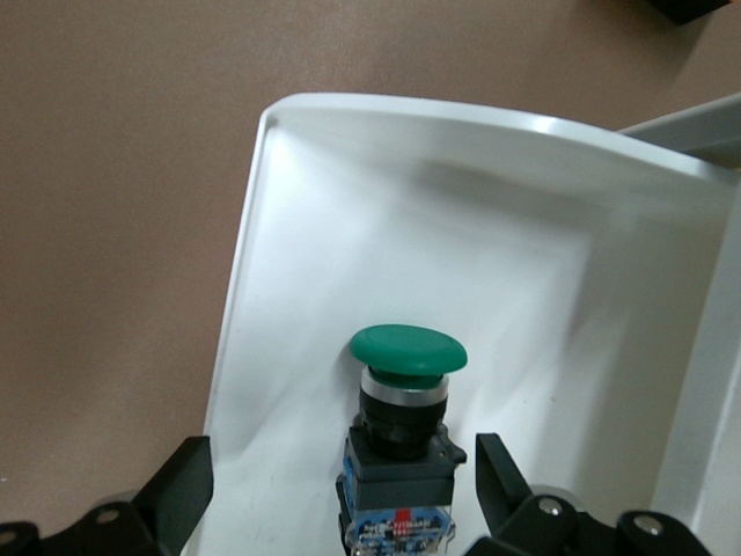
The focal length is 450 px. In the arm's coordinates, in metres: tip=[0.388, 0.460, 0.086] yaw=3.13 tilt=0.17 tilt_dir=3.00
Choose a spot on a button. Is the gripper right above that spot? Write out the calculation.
Button: at (404, 431)
Where the gripper would land: (343, 442)
Offset right in the picture ~ 0.017 m
Offset up in the picture ~ 0.015 m
Picture right, in the arm's axes = (cos(yaw), sin(yaw)) = (cos(3.13), sin(3.13)) = (-1.000, 0.012)
Picture up, in the arm's axes = (-sin(yaw), cos(yaw)) = (-0.012, -1.000)
Move = offset right * picture right + offset up * picture up = 0.017 * (-1.000, 0.012) + 0.015 * (-0.012, -1.000) = (-0.017, -0.015) m
Target = tip + move = (0.388, 0.460) + (-0.017, -0.015) = (0.371, 0.445) m
Distance to move = sqrt((-0.017)**2 + (-0.015)**2) = 0.023 m
Lined up (within 0.02 m)? 0.023 >= 0.02, so no
